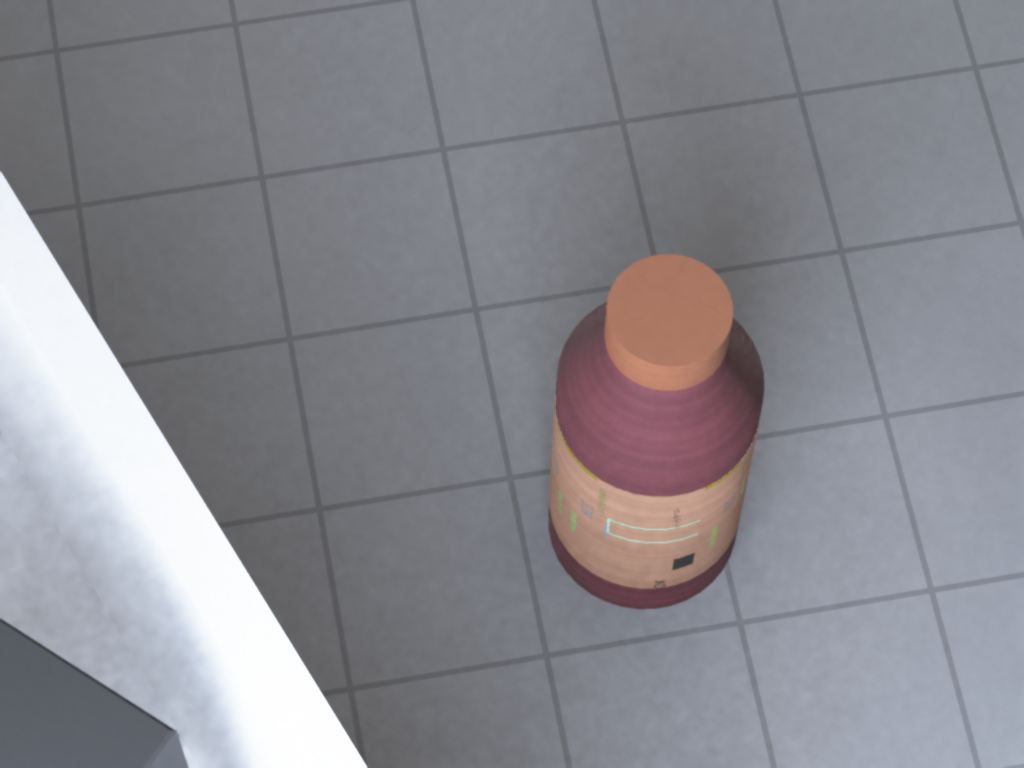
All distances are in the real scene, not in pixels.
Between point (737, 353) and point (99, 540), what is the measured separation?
16.3 centimetres

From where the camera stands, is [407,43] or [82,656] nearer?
[82,656]

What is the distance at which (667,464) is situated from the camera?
2.451ft

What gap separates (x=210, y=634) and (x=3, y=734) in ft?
0.172

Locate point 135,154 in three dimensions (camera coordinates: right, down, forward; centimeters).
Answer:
(-10.9, -6.6, 88.8)

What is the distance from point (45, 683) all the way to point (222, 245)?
10.87 inches

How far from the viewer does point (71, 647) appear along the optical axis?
817 millimetres

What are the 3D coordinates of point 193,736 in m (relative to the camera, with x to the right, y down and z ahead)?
(-0.081, 0.089, 0.777)

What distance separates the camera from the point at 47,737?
2.010 feet

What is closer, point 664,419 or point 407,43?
point 664,419

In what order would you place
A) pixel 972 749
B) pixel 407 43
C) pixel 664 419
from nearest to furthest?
pixel 664 419, pixel 972 749, pixel 407 43

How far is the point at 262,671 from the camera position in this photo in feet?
2.091

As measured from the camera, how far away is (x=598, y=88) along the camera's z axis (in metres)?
0.900

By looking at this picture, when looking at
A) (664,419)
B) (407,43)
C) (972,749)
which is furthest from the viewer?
(407,43)

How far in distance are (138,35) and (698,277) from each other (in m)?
0.246

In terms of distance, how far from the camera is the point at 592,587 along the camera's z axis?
824mm

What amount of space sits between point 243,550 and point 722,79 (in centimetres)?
20.2

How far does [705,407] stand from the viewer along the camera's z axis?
0.740 metres

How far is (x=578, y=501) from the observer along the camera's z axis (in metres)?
0.784

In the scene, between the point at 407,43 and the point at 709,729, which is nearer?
the point at 709,729

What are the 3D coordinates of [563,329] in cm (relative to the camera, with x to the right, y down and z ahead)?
(1.4, -1.5, 86.4)

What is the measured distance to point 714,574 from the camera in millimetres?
826

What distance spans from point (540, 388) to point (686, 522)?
93 mm
